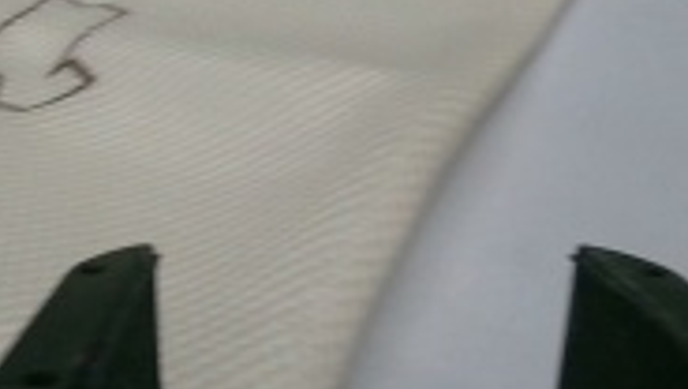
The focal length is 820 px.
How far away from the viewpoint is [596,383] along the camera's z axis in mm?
95

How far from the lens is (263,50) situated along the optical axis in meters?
0.267

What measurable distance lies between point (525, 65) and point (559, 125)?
29mm

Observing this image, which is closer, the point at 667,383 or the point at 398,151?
the point at 667,383

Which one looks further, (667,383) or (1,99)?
(1,99)

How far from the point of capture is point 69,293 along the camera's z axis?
3.46 inches

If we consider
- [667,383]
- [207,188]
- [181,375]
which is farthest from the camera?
[207,188]

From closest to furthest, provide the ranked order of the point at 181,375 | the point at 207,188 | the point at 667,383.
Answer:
the point at 667,383 < the point at 181,375 < the point at 207,188

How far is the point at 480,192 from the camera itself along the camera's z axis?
0.222 m

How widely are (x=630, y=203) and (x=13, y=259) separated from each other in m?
0.161

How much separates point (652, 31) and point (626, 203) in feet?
0.281

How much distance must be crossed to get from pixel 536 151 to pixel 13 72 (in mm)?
163

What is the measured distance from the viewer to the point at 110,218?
0.214 meters

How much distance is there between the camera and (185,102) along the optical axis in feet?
0.817

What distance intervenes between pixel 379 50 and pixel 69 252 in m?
0.119

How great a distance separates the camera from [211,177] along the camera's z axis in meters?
0.226

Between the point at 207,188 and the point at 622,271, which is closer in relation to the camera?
the point at 622,271

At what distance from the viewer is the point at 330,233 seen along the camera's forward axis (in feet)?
0.676

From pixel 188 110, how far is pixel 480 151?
87 mm

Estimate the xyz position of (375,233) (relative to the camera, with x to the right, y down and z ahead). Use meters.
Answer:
(0.008, 0.010, 0.206)

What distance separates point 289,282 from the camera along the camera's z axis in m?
0.194

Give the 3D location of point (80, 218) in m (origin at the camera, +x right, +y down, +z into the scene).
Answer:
(-0.071, 0.007, 0.213)

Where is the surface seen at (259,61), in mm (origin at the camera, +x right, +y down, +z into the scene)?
(-27, -42, 262)
